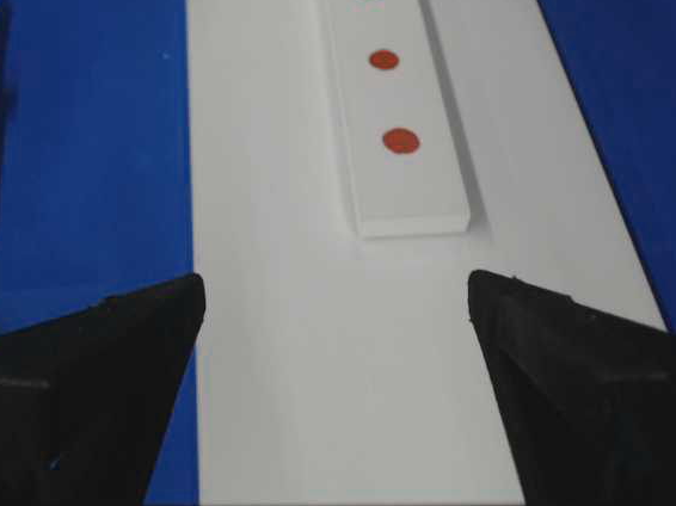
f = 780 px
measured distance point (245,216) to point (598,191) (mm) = 188
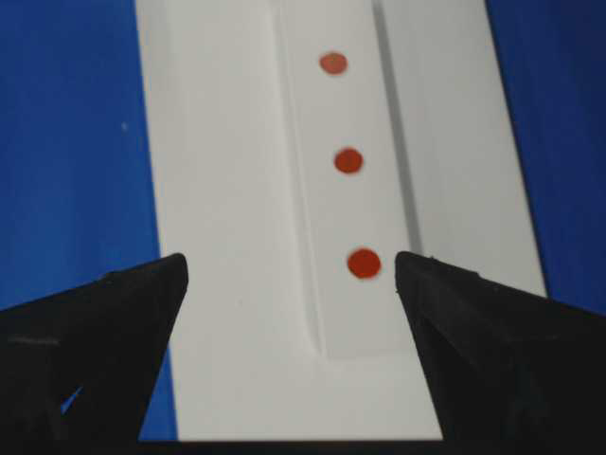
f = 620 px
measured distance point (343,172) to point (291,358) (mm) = 111
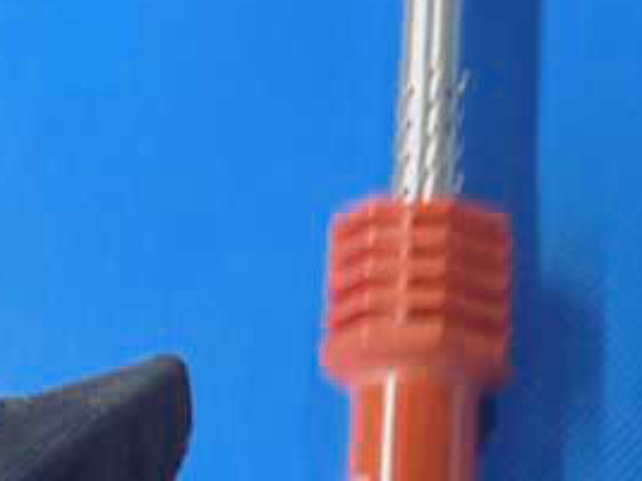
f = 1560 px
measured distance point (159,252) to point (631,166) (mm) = 69
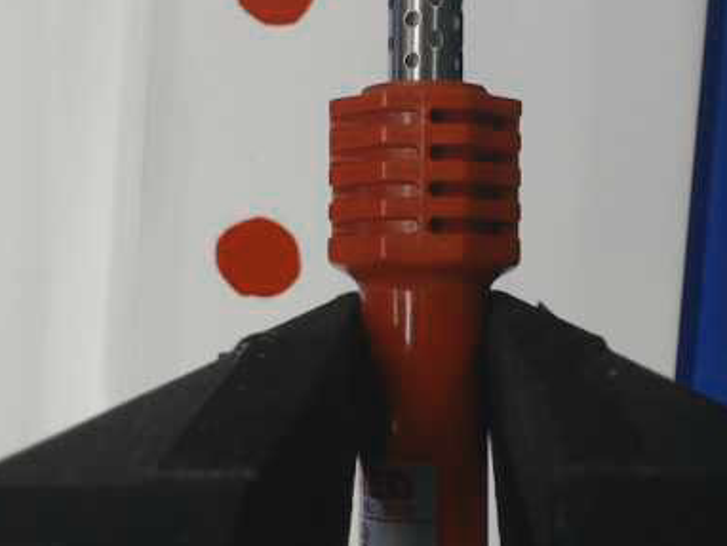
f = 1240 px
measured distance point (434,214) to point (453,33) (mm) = 25
